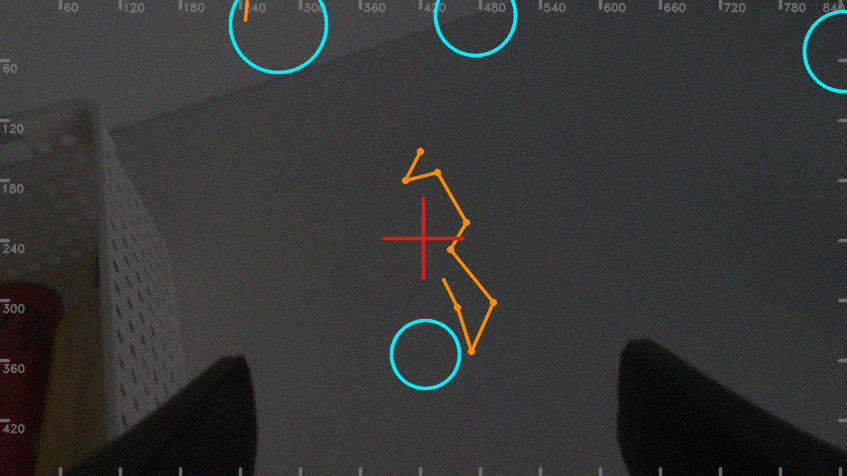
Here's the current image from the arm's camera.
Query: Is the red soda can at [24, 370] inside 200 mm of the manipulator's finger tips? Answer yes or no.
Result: No
